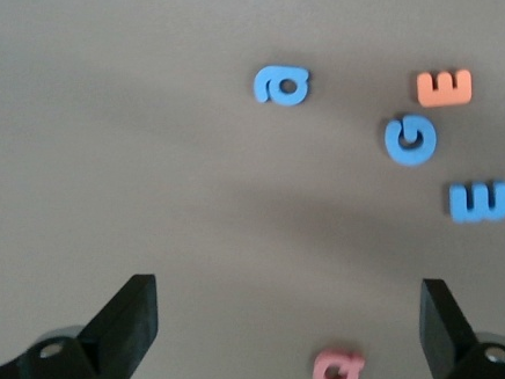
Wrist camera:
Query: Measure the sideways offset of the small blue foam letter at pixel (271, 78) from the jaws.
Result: Left: 0.019 m.
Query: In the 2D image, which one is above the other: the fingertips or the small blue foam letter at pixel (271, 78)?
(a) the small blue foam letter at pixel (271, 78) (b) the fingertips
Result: a
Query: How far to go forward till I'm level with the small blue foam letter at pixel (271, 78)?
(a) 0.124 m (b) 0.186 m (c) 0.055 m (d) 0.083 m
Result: a
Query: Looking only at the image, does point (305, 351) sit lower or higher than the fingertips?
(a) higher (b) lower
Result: b
